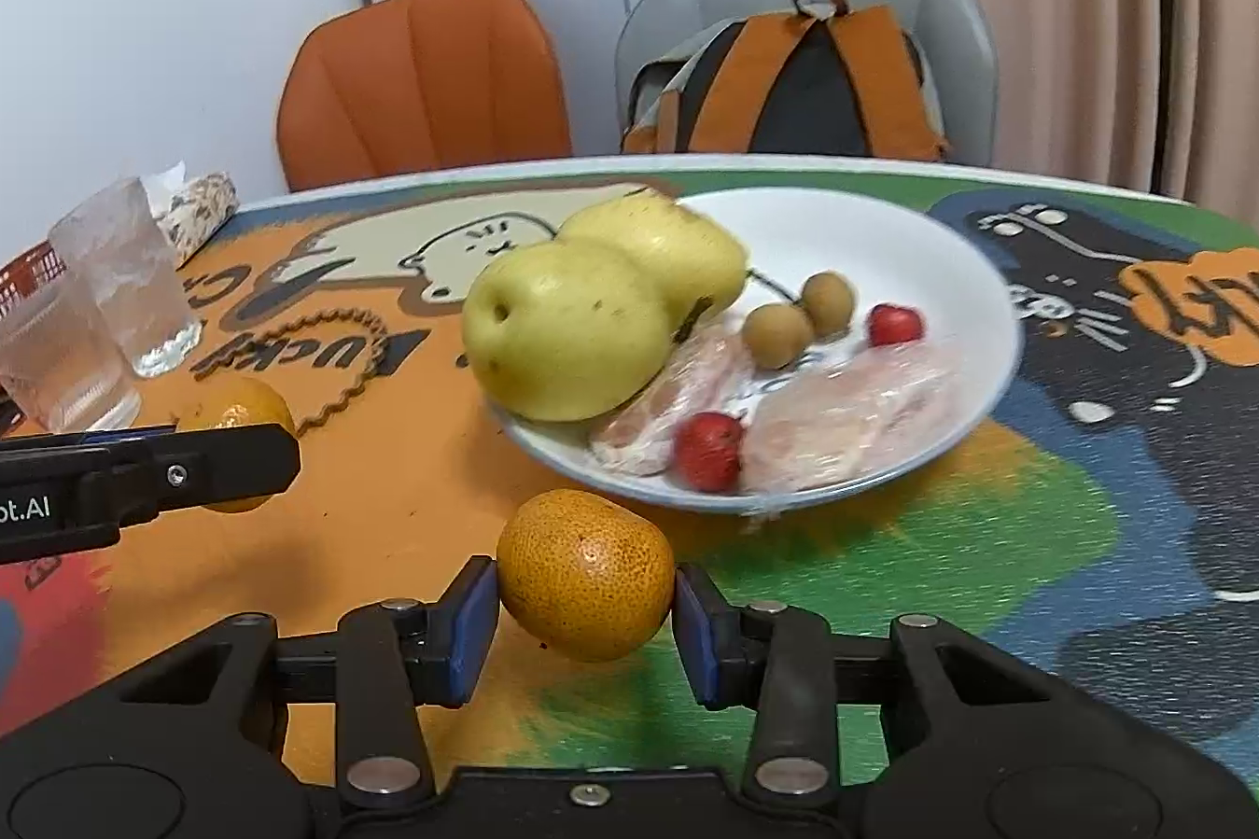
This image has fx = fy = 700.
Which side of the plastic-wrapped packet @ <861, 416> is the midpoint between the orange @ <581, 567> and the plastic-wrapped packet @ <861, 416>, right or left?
left

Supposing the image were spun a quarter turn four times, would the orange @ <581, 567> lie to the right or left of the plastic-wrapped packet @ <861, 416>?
left

